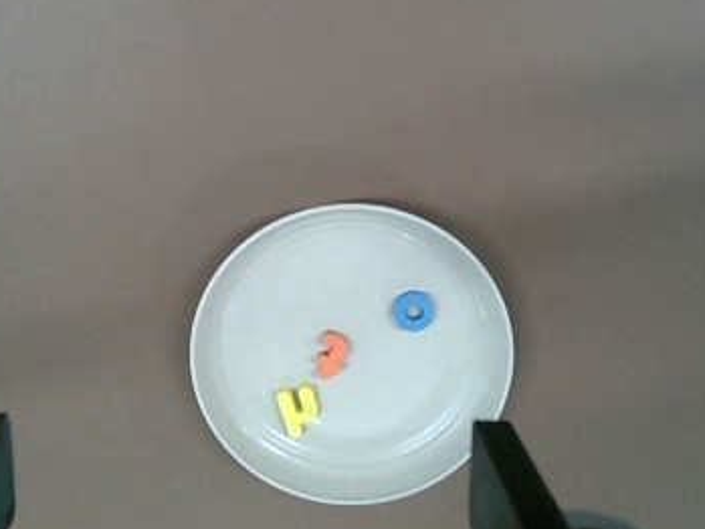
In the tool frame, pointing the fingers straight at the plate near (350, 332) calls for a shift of 4.6 centimeters to the right and 9.2 centimeters down.
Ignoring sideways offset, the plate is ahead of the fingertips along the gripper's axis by 32.3 centimeters.
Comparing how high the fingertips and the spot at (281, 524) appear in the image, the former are higher.
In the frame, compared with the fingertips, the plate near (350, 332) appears higher.
